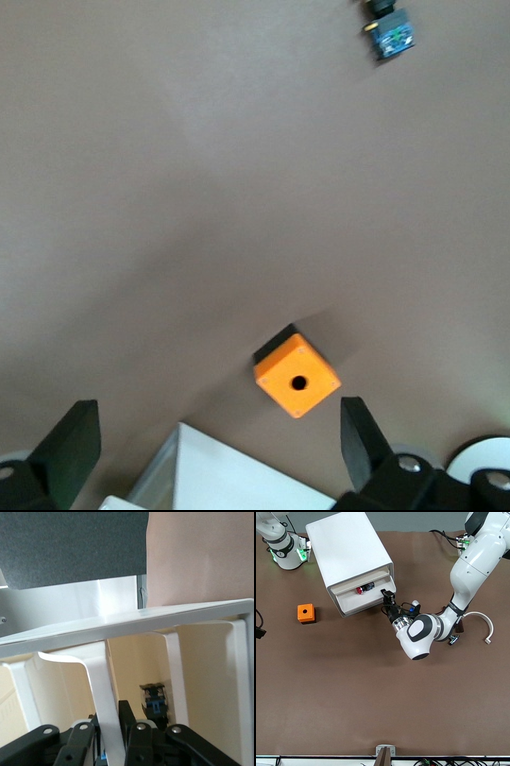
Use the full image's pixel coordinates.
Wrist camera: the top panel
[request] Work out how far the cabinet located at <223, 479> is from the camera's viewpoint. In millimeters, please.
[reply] About 516 mm.
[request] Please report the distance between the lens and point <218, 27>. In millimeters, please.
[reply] 435 mm from the camera.
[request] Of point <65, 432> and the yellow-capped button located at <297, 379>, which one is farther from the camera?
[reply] The yellow-capped button located at <297, 379> is further.
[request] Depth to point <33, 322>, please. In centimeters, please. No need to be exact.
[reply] Maybe 51 cm.
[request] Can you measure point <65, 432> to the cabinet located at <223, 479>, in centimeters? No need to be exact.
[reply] approx 45 cm
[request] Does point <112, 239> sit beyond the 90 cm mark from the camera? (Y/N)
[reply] N
